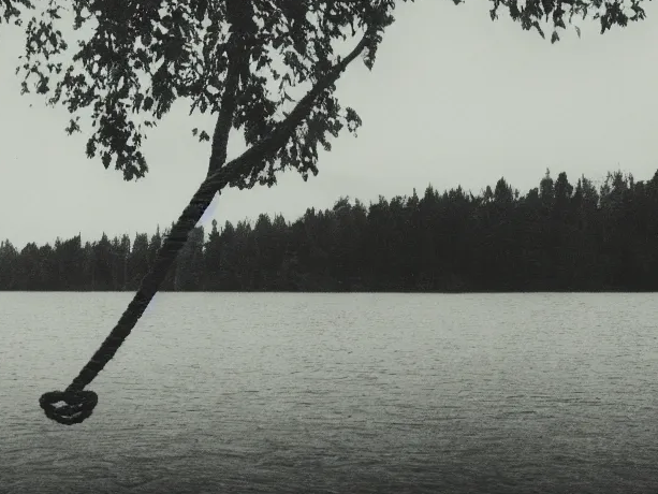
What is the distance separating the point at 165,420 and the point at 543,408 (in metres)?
12.5

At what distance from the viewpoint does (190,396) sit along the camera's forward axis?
94.0ft

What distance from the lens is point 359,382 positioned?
32717mm

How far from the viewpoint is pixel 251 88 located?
702cm

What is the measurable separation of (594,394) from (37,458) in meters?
20.7

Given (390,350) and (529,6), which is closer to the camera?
(529,6)

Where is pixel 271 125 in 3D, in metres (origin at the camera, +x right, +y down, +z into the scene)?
(-0.58, -1.20, 7.50)

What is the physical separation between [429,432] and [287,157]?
15165 mm

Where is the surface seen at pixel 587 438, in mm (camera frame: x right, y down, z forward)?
(6758, 5049, 21029)

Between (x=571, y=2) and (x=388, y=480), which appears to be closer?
(x=571, y=2)

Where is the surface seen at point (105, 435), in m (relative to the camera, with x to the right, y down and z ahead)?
(-6.18, 5.22, 20.64)

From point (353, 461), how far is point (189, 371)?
20836 mm

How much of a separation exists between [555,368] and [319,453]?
74.5ft

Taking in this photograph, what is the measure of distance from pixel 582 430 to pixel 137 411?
13606 millimetres

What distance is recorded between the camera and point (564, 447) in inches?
782

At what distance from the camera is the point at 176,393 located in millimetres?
29470

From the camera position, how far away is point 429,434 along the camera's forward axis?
21.4m

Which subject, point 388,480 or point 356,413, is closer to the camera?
point 388,480

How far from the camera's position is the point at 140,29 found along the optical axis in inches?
298

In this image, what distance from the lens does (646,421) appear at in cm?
2385

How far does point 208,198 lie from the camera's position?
6574 millimetres

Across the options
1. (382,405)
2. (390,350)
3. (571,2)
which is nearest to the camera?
(571,2)

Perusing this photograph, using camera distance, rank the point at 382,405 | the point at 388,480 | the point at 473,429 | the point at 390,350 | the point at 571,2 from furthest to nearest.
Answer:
the point at 390,350
the point at 382,405
the point at 473,429
the point at 388,480
the point at 571,2
